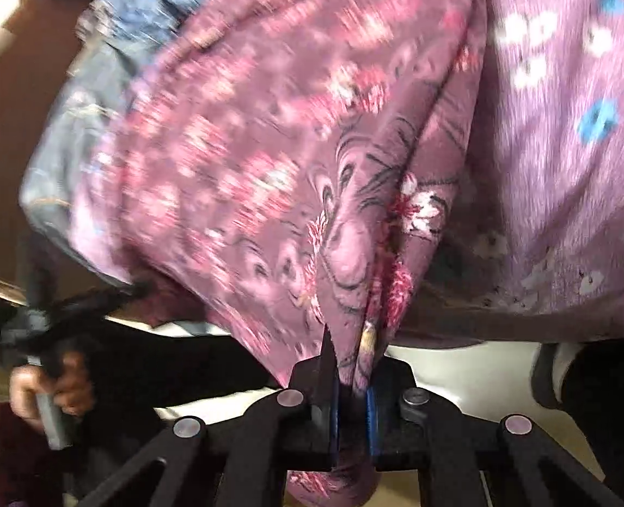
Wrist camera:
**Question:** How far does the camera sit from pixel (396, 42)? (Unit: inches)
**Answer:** approximately 6.6 in

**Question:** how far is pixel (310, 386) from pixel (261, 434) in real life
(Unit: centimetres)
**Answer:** approximately 2.4 cm

